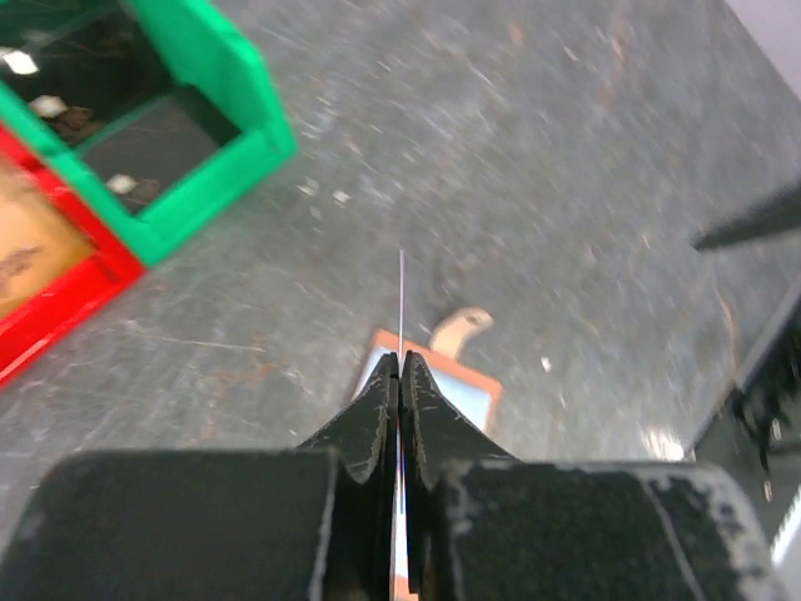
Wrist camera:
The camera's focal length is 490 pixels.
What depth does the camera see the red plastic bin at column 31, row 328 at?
Roughly 24.9 cm from the viewpoint.
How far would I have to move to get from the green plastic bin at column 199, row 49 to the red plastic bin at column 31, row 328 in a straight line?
Just about 18.2 cm.
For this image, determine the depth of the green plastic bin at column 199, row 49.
Estimated at 28.9 cm.
